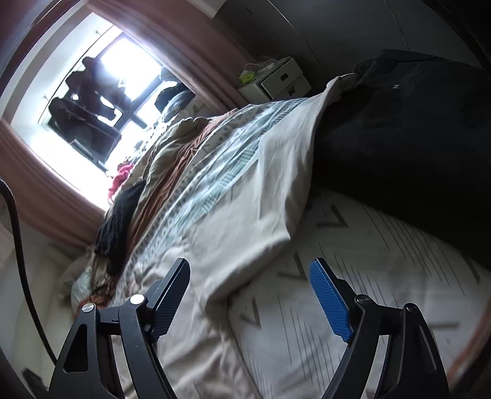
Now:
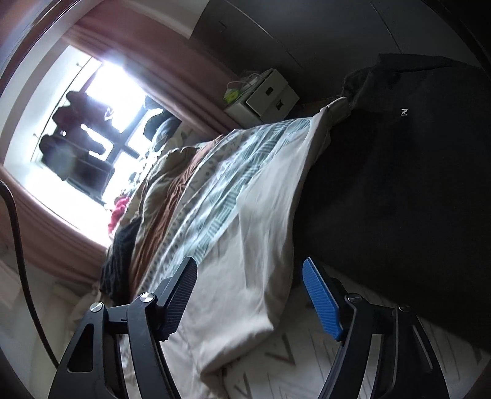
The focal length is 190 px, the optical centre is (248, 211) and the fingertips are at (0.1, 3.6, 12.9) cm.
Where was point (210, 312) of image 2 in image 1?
[218, 248]
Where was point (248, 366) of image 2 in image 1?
[258, 289]
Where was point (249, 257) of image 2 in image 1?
[268, 184]
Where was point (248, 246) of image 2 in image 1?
[269, 173]
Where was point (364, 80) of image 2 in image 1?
[369, 66]
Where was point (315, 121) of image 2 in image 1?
[328, 85]
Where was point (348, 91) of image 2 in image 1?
[357, 73]
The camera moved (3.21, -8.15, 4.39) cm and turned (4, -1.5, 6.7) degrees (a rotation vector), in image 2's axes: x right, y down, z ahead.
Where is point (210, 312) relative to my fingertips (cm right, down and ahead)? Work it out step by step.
Match in image 1: (218, 248)
Lens distortion: too large to triangulate
Depth ≈ 30.7 cm
Right of the camera ≈ -6.9 cm
Down from the camera ≈ 18.3 cm
From the fingertips = (right, down, depth) - fingertips = (-6.9, 18.3, 30.7) - (0.1, 3.6, 12.9) = (-7.0, 14.7, 17.8) cm
Between the fingers? no
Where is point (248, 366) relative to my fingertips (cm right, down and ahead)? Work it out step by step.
Match in image 1: (258, 289)
Lens distortion: too large to triangulate
Depth ≈ 18.2 cm
Right of the camera ≈ 0.0 cm
Down from the camera ≈ 19.7 cm
From the fingertips = (right, down, depth) - fingertips = (0.0, 19.7, 18.2) - (0.1, 3.6, 12.9) = (-0.1, 16.1, 5.3) cm
Between the fingers? no
